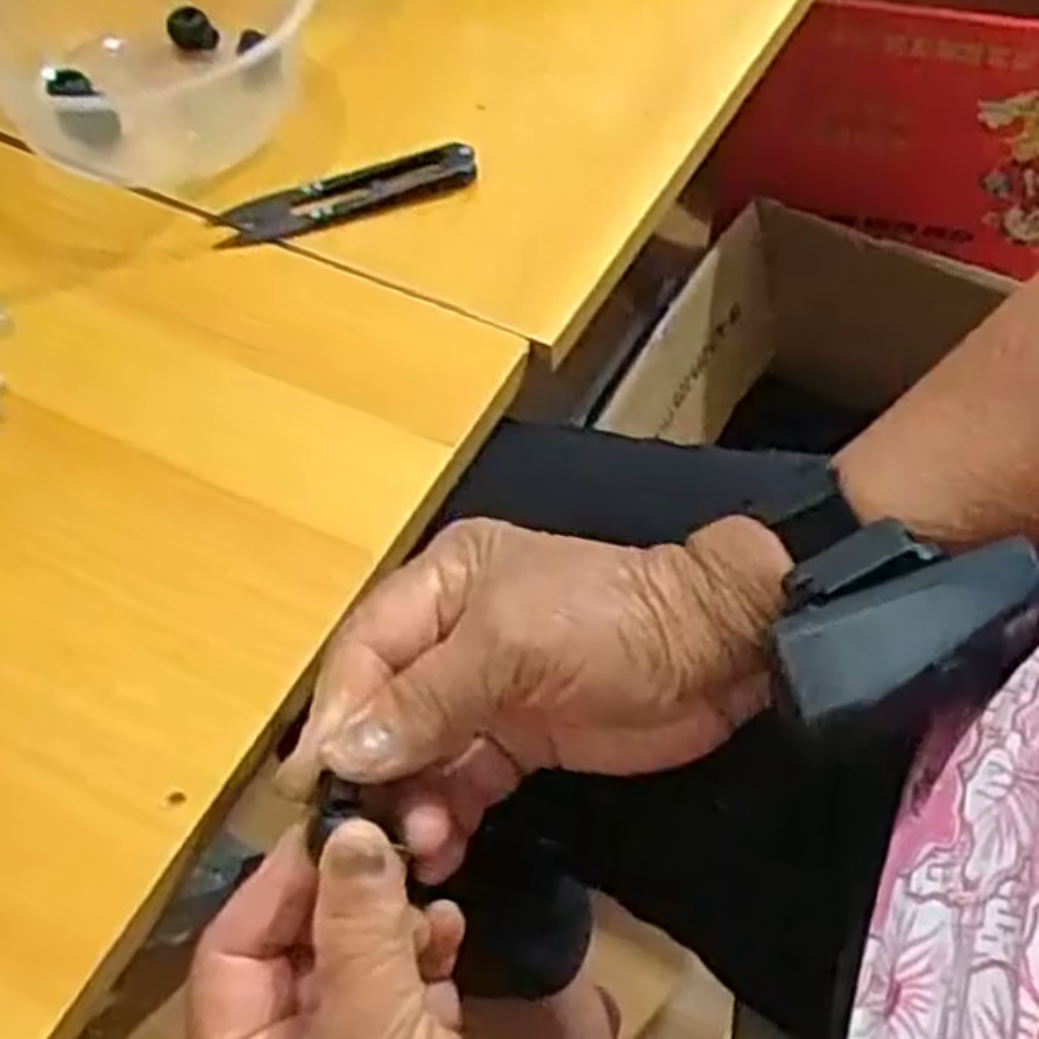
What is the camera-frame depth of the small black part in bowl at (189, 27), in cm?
50.9
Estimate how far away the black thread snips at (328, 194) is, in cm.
46.2
